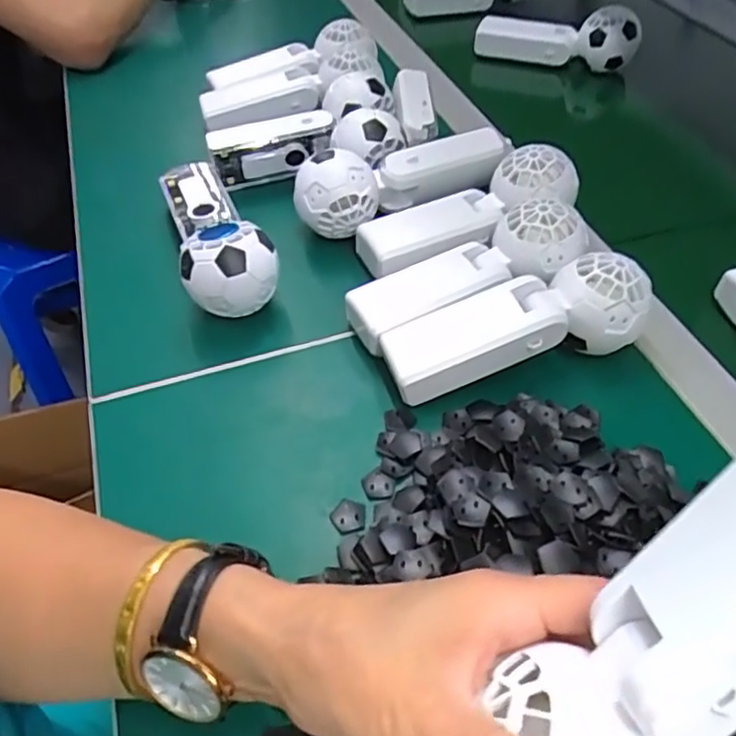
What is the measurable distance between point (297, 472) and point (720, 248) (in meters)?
0.396

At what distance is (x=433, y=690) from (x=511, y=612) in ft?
0.118

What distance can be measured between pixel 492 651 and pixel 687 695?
58 millimetres

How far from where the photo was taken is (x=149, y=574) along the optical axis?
0.233 meters

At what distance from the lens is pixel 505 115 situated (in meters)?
0.758

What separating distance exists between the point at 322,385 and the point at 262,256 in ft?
0.300

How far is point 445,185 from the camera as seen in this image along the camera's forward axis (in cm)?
48.6

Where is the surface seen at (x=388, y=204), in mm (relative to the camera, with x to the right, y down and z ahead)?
(16, -129, 486)

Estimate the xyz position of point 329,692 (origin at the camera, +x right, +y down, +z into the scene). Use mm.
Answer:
(-12, 99, 185)

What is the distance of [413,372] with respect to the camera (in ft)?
1.164

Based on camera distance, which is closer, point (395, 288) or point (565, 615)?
point (565, 615)

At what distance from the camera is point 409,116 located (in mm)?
528

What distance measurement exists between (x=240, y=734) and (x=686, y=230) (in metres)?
0.485

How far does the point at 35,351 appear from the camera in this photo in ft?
3.699

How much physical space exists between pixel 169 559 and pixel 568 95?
0.692 m

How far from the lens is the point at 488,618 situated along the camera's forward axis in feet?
0.640

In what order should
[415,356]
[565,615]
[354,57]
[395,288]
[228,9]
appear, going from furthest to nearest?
[228,9]
[354,57]
[395,288]
[415,356]
[565,615]

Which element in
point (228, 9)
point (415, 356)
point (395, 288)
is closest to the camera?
point (415, 356)

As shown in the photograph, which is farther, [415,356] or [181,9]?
[181,9]

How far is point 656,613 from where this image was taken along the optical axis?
0.565ft

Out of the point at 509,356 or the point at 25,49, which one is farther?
the point at 25,49

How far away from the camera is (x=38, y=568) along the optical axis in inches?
9.38

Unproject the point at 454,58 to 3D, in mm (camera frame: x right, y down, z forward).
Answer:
(101, -359, 718)
